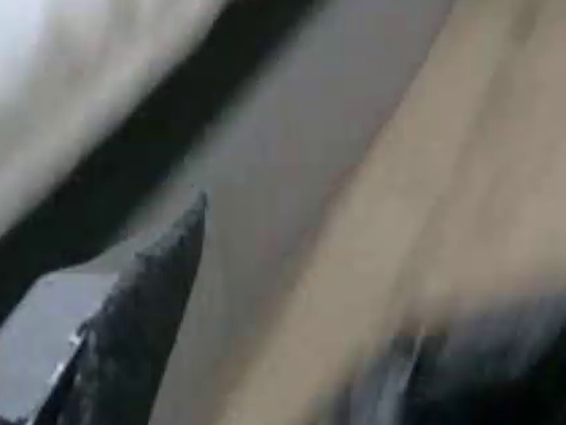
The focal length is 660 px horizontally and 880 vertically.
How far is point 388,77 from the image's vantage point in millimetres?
990

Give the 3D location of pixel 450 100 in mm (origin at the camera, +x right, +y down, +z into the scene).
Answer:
(263, -131, 1007)

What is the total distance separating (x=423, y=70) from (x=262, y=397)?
58.1cm

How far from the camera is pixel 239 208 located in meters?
0.692

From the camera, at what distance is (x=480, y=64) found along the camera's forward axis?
107.0 centimetres

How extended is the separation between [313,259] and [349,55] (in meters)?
0.220

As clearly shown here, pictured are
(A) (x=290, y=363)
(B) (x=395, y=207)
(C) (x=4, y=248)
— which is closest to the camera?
(C) (x=4, y=248)

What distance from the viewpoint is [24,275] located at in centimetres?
47.3

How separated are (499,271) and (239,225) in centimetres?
29.4

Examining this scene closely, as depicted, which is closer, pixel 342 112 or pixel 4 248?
pixel 4 248

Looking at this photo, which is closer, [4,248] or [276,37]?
[4,248]

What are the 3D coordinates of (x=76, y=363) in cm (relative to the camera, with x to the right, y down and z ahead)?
(-2.2, 1.3, 7.8)

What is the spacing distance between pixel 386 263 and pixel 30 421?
0.715 m

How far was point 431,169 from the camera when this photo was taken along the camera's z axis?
888mm

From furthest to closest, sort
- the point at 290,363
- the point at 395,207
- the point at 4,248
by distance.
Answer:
the point at 395,207, the point at 290,363, the point at 4,248

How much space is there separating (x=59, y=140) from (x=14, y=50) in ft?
0.249

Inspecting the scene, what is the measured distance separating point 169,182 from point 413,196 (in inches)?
14.37

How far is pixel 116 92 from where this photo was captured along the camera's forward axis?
512mm

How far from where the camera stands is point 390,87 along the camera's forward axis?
993 millimetres

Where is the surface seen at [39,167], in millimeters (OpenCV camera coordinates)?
(-153, -21, 462)

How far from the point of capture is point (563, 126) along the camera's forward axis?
3.000 feet

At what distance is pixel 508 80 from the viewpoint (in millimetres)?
1022

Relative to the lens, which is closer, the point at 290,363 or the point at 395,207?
the point at 290,363
